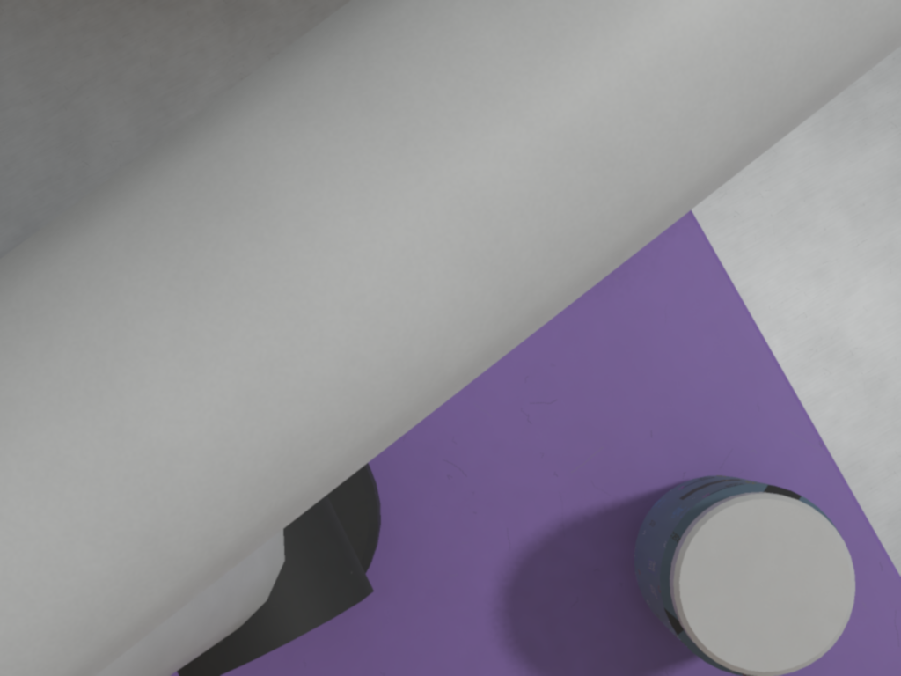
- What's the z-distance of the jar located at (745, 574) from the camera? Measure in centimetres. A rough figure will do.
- 64 cm
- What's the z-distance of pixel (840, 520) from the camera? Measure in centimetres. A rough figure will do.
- 76 cm
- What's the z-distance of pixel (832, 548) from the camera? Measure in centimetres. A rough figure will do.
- 64 cm
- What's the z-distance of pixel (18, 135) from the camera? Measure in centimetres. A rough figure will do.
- 167 cm
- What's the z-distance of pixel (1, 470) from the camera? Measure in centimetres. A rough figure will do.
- 24 cm
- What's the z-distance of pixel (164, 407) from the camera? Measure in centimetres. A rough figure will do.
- 24 cm
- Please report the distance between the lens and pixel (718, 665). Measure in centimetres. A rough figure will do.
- 66 cm
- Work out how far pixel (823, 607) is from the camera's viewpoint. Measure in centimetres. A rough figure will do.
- 64 cm
